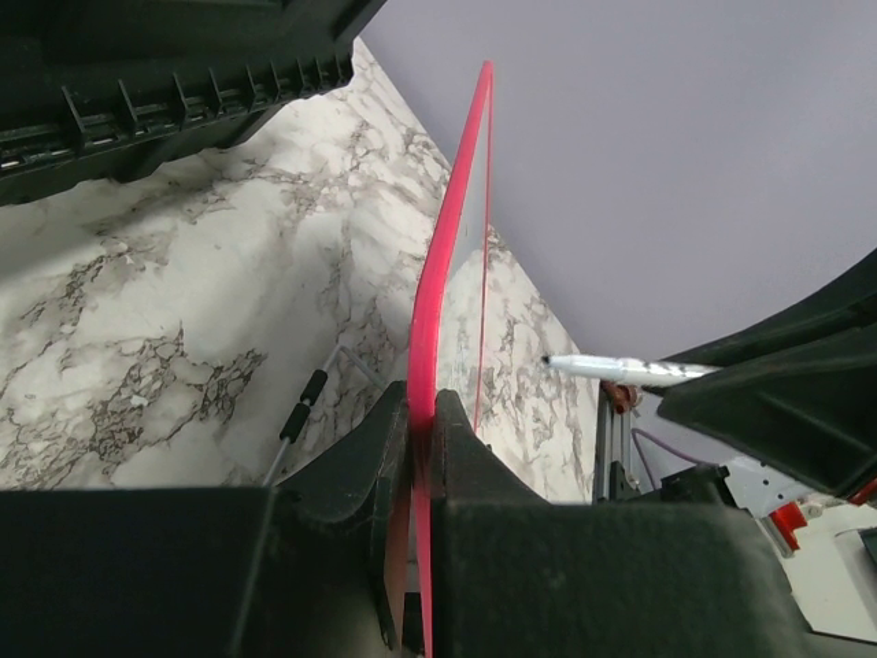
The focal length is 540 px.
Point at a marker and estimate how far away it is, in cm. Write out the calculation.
Pixel: (620, 370)
Endpoints: (544, 363), (694, 378)
Size in the image = sqrt((694 - 544)**2 + (378 - 363)**2) = 151 px
Real size ~ 5.8 cm
Depth = focal length * real size / size in the image = 540 * 5.8 / 151 = 20.7 cm
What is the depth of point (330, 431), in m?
0.363
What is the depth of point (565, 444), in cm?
66.2
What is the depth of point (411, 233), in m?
0.606
